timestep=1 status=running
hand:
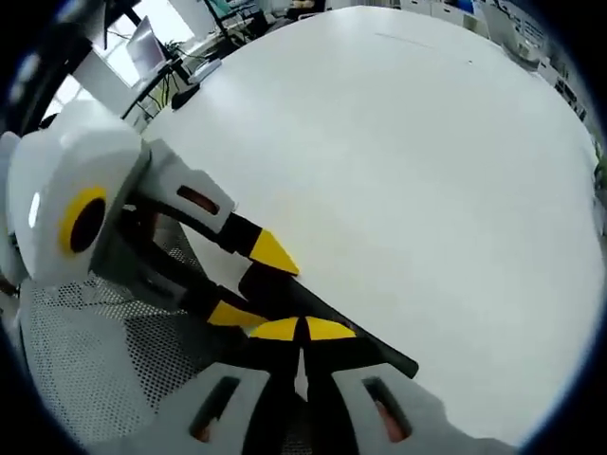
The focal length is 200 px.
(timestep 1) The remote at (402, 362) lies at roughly 10.4 centimetres from the camera.
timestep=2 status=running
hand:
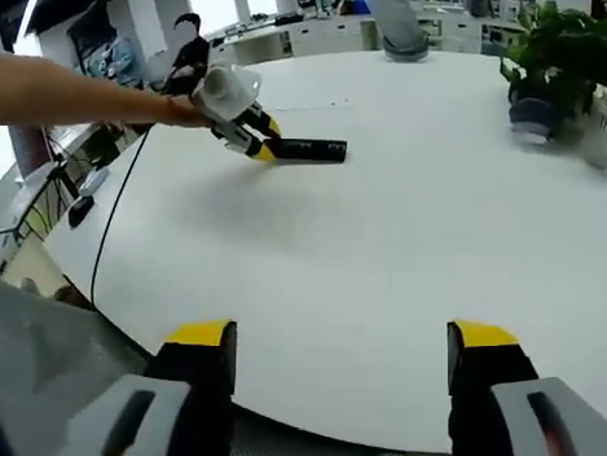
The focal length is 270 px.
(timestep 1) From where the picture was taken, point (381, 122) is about 18.8 centimetres away.
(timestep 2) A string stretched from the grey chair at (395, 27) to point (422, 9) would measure 114.0 centimetres.
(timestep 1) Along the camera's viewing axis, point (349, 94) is 21.7 centimetres out.
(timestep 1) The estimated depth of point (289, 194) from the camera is 18.8 centimetres.
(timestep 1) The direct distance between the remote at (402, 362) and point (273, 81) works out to 41.6 centimetres.
